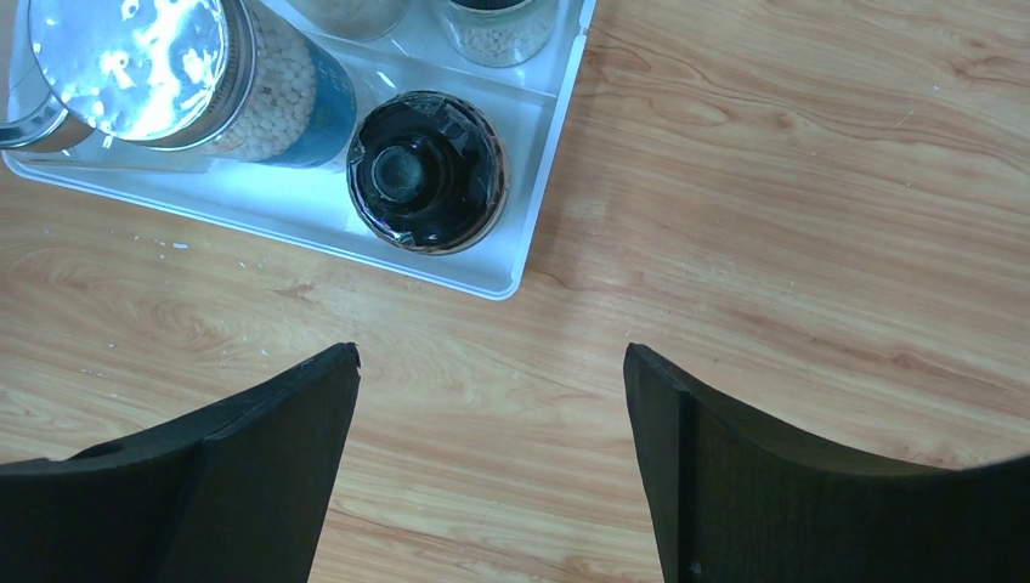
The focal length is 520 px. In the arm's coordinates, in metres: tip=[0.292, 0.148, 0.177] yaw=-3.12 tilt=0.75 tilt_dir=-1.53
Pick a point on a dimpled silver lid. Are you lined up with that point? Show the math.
Dimpled silver lid: at (130, 54)
Spot straight below the gripper: (503, 299)
Offset right in the picture ~ -0.099 m
Offset up in the picture ~ 0.084 m
Picture right, in the arm's axes = (cos(yaw), sin(yaw)) = (cos(-3.12), sin(-3.12)) = (-1.000, -0.022)
Picture up, in the arm's axes = (-sin(yaw), cos(yaw)) = (0.022, -1.000)
Move = offset right * picture right + offset up * picture up = -0.099 * (-1.000, -0.022) + 0.084 * (0.022, -1.000) = (0.101, -0.082) m
New position = tip + move = (0.292, 0.148) + (0.101, -0.082) = (0.393, 0.066) m
Length of the move = sqrt(0.101**2 + (-0.082)**2) = 0.130 m
Lined up (within 0.02 m)? 0.130 >= 0.02, so no
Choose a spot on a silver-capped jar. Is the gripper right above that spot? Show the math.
Silver-capped jar: at (498, 30)
Spot straight below the gripper: (503, 299)
Offset right in the picture ~ -0.001 m
Offset up in the picture ~ 0.120 m
Picture right, in the arm's axes = (cos(yaw), sin(yaw)) = (cos(-3.12), sin(-3.12)) = (-1.000, -0.022)
Picture up, in the arm's axes = (-sin(yaw), cos(yaw)) = (0.022, -1.000)
Move = offset right * picture right + offset up * picture up = -0.001 * (-1.000, -0.022) + 0.120 * (0.022, -1.000) = (0.004, -0.120) m
New position = tip + move = (0.292, 0.148) + (0.004, -0.120) = (0.296, 0.028) m
Length of the move = sqrt(0.004**2 + (-0.120)**2) = 0.120 m
Lined up (within 0.02 m)? 0.120 >= 0.02, so no
